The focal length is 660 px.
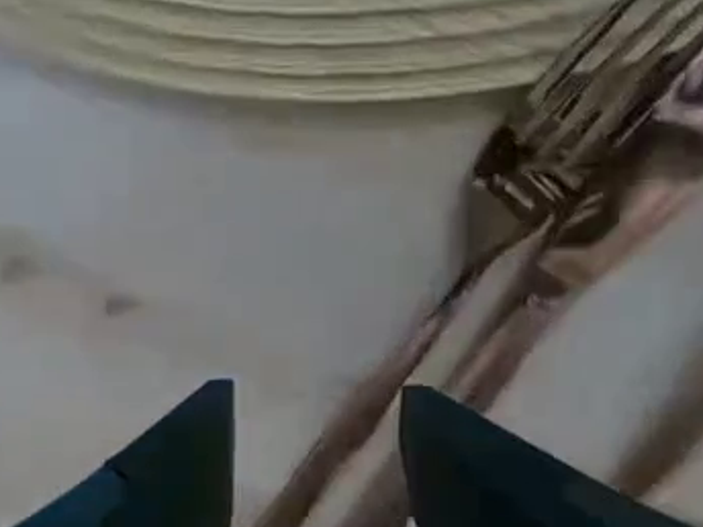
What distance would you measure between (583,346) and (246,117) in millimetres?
89

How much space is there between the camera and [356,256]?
0.15 m

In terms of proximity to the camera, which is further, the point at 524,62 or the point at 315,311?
the point at 315,311

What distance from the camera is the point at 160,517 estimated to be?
5.9cm

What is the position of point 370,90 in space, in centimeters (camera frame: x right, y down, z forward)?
(0.3, -3.3, 13.3)

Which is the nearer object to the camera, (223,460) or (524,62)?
(223,460)

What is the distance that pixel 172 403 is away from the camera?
6.40 inches

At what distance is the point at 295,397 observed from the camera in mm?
161

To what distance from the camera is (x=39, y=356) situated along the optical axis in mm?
158

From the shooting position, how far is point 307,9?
12.7 centimetres

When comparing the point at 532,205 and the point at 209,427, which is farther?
the point at 532,205

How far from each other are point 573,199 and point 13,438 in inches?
5.96

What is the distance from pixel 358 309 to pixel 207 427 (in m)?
0.07

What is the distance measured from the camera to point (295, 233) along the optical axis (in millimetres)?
145

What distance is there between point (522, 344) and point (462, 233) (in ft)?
0.10

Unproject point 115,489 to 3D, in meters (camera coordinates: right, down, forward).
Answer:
(-0.024, 0.023, 0.063)

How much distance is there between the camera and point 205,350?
156 mm

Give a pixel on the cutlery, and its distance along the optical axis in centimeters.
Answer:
[507,346], 15.5 centimeters
